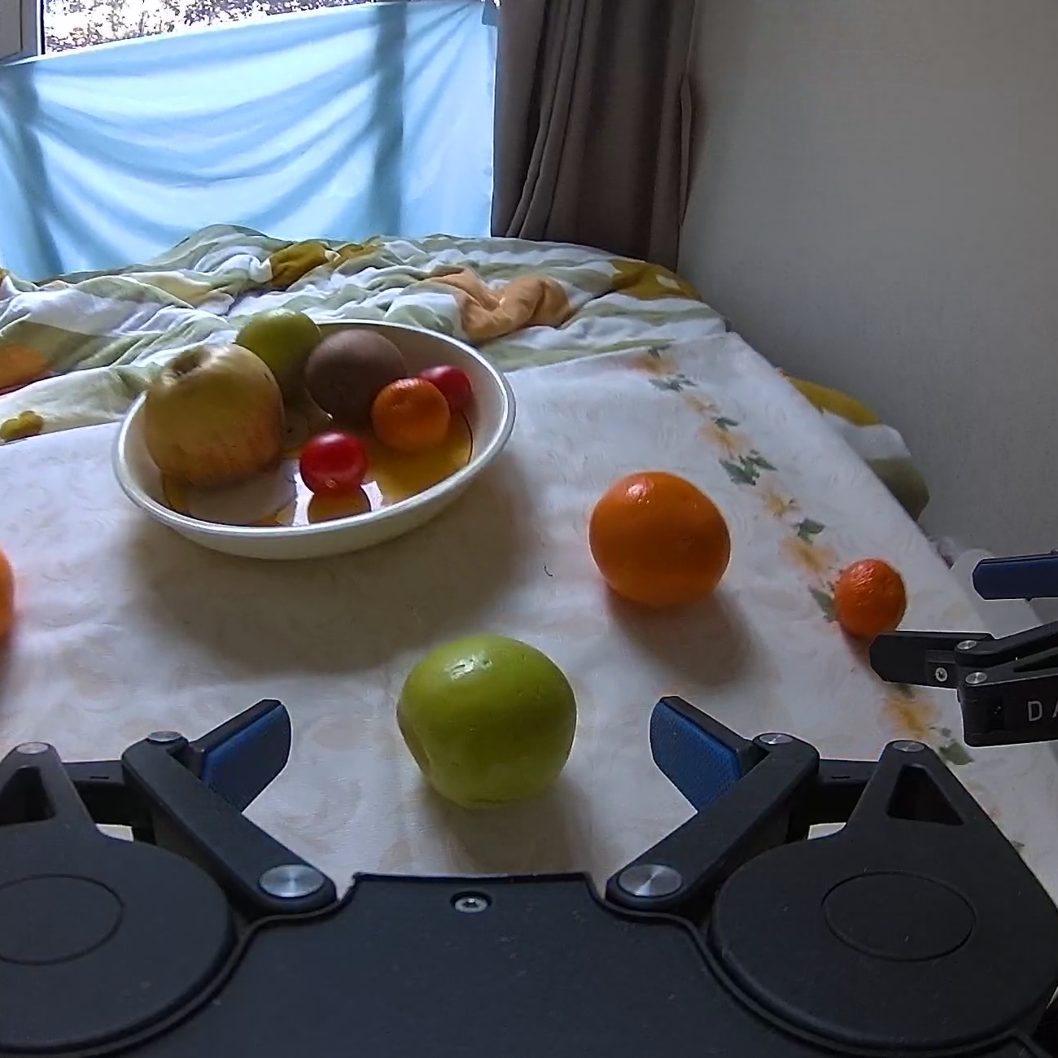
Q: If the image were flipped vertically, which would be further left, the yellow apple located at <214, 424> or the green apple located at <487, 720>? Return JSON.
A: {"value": "the yellow apple"}
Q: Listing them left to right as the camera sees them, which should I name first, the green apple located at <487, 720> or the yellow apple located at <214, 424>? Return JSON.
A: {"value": "the yellow apple"}
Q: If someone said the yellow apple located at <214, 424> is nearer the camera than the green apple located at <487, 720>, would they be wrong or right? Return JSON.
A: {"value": "wrong"}
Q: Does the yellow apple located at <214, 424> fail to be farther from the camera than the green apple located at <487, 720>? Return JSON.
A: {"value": "no"}
